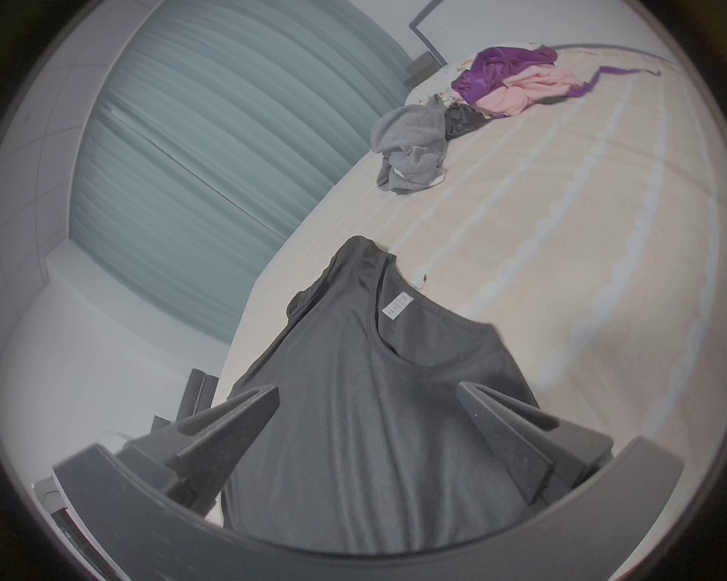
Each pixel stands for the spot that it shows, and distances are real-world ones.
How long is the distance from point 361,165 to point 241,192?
981 mm

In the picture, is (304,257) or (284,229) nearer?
(304,257)

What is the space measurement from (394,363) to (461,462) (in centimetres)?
10.0

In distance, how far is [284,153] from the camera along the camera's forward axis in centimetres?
114.4

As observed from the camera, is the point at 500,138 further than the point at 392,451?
Yes

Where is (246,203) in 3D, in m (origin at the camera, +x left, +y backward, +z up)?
(0.890, -1.289, 0.670)

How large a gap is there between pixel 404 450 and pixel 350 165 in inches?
61.45

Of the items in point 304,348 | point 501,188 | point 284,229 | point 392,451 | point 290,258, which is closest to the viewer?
point 392,451

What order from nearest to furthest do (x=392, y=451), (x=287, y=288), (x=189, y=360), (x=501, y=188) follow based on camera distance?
(x=392, y=451), (x=501, y=188), (x=287, y=288), (x=189, y=360)

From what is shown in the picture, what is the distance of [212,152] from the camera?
100.2cm

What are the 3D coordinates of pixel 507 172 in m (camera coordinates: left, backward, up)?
(-0.178, -0.183, 0.146)

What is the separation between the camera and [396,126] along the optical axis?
30.6 cm

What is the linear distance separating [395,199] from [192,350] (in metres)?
2.568

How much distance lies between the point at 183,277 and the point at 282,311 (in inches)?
74.11

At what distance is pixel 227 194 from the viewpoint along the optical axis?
3.980ft

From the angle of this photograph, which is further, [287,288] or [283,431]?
[287,288]

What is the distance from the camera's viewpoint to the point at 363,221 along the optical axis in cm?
41.0

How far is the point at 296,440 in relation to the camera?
0.657ft

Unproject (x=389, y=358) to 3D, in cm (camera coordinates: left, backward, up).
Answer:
(-2.6, -18.3, -6.6)

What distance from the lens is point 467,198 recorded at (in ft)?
0.705

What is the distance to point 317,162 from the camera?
122.6 cm

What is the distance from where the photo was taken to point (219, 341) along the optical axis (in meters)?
2.057

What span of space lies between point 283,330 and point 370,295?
0.229m
